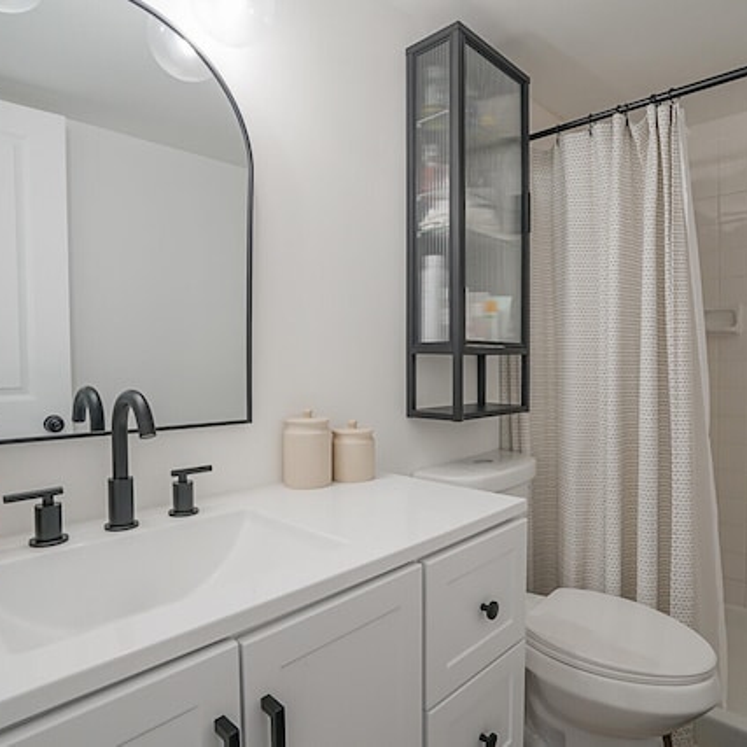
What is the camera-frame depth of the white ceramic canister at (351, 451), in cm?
123.2
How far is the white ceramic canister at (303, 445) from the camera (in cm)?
116.1
